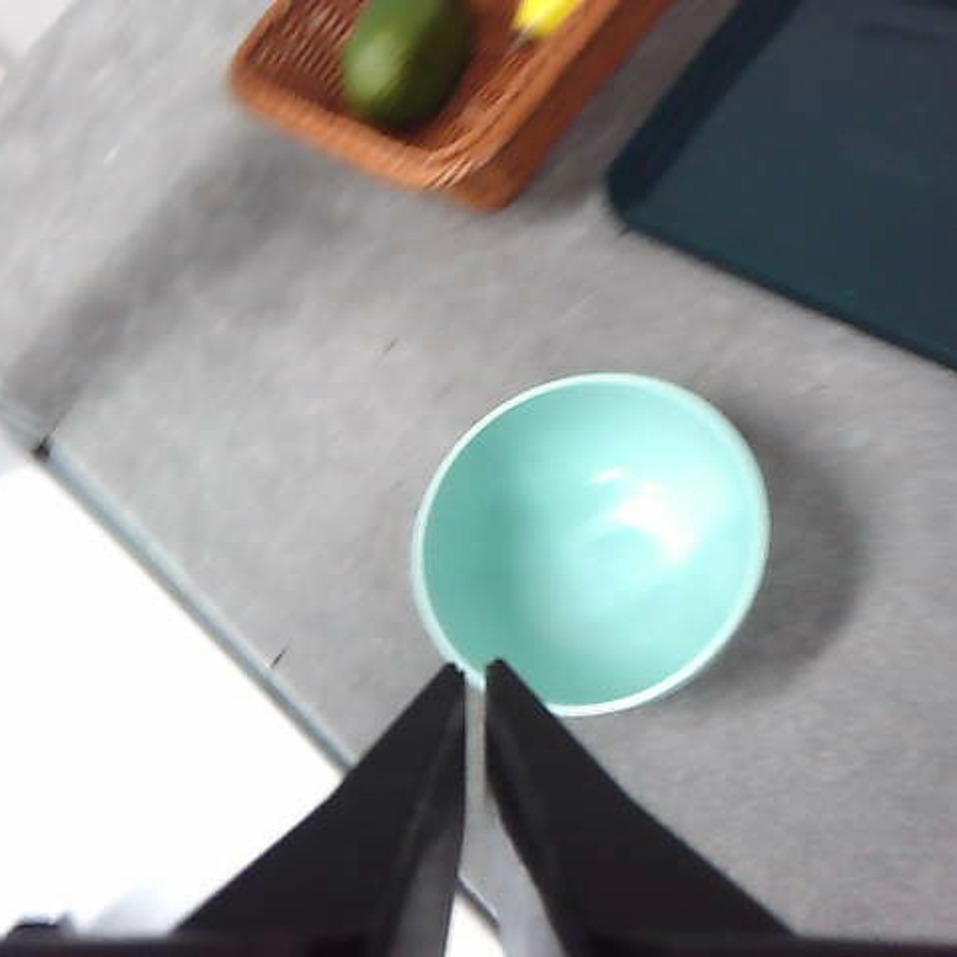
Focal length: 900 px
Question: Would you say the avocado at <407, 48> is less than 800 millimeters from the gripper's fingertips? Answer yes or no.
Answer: Yes

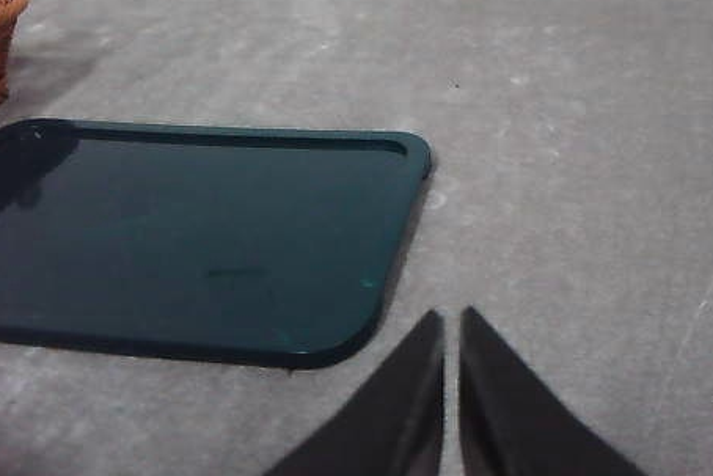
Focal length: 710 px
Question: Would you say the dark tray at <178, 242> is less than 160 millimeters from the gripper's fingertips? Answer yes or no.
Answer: No

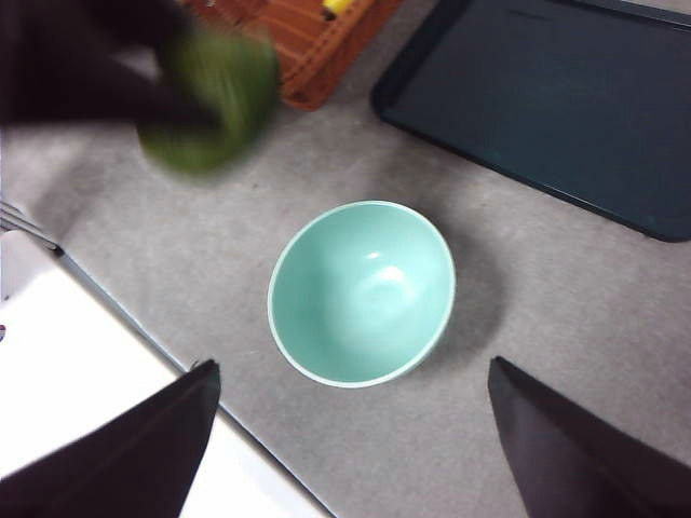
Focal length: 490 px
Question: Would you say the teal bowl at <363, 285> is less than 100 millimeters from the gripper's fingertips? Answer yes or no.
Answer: No

